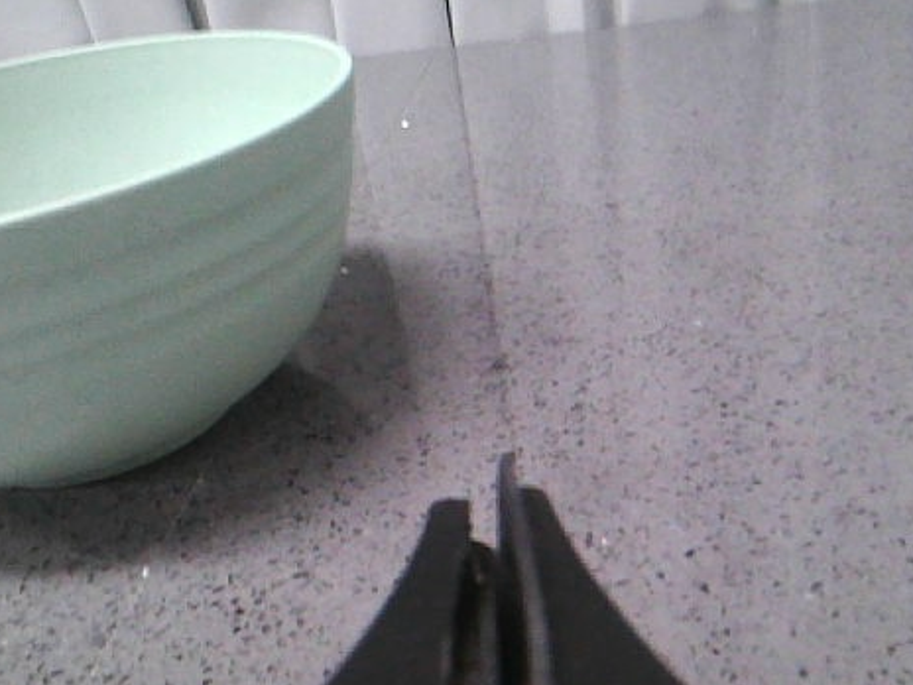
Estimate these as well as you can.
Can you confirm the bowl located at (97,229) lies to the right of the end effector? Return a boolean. false
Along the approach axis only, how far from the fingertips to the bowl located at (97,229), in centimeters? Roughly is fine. Around 10 cm to go.
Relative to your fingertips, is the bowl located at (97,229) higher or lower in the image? In the image, the bowl located at (97,229) appears higher than the fingertips.
